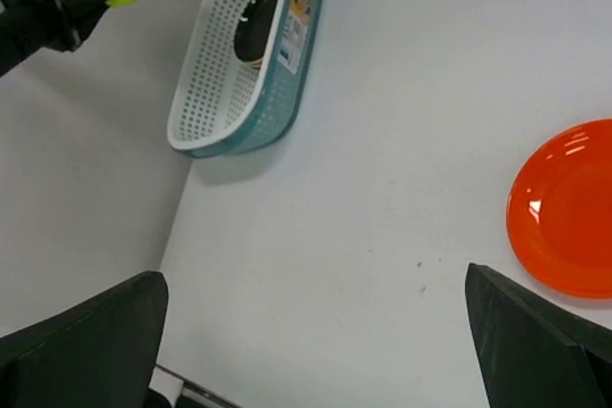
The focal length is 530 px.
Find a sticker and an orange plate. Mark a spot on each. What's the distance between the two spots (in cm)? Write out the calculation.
Sticker: at (300, 12), depth ≈ 73.8 cm
Orange plate: at (610, 202), depth ≈ 41.4 cm
Offset in the image plane ≈ 38.3 cm
Depth offset = 73.8 - 41.4 = 32.4 cm
Distance = √(offset in the image plane² + depth offset²) = √(38.3² + 32.4²) = 50.2 cm
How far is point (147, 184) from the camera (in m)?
0.906
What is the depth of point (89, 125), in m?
0.838
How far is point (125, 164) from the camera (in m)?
0.880
